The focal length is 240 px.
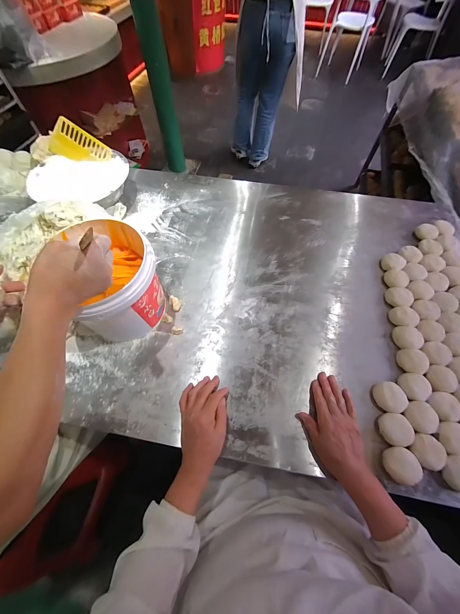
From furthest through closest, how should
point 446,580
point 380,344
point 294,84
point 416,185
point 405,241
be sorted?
point 294,84 → point 416,185 → point 405,241 → point 380,344 → point 446,580

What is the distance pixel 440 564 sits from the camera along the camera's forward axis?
31.5 centimetres

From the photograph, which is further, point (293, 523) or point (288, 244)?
point (288, 244)

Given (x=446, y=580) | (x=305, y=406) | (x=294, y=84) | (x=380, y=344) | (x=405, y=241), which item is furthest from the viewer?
(x=294, y=84)

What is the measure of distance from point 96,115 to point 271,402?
2058 millimetres

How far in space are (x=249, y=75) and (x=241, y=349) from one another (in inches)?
79.21

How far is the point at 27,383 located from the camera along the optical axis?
0.279 metres

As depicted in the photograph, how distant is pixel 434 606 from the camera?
0.965 ft

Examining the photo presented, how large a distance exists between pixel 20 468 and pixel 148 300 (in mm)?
293

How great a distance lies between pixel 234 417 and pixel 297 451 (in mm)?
133

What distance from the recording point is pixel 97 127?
5.243 ft

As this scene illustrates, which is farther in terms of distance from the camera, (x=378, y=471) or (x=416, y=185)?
(x=416, y=185)

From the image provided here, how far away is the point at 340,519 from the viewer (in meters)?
0.421

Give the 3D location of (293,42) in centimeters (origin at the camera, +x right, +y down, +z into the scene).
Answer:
(38.3, -160.2, 144.0)

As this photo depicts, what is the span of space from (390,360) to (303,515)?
35.8cm

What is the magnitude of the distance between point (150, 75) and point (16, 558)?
94.85 inches

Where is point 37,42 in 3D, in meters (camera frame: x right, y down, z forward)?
(-1.018, -1.393, 1.255)

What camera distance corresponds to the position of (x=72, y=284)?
31.9 cm

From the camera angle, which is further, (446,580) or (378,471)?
(378,471)

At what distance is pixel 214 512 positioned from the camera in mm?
451

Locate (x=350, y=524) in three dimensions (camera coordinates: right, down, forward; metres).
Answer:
(0.213, 0.384, 0.420)

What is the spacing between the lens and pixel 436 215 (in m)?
0.739

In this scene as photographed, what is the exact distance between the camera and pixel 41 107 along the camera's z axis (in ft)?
4.520
